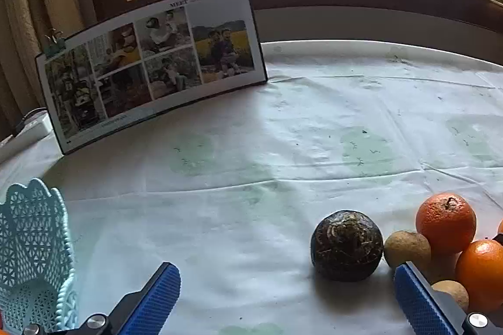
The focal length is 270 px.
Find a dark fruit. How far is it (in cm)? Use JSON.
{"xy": [346, 245], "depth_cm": 13.3}
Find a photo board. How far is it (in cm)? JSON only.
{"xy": [148, 66], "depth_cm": 26.6}
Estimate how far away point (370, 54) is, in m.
0.38
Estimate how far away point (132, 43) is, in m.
0.24
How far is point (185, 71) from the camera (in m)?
0.29
